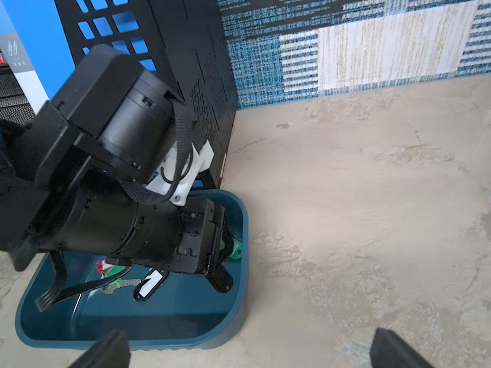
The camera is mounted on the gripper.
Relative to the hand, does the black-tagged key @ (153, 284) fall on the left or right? Left
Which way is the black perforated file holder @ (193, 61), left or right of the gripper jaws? Left
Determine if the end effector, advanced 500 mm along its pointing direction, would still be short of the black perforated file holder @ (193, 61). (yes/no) No
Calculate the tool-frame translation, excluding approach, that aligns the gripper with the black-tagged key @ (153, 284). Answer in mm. Left: 122 mm and down: 157 mm
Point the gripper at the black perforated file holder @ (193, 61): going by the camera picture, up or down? Up
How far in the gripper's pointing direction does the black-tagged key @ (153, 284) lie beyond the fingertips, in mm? 191 mm
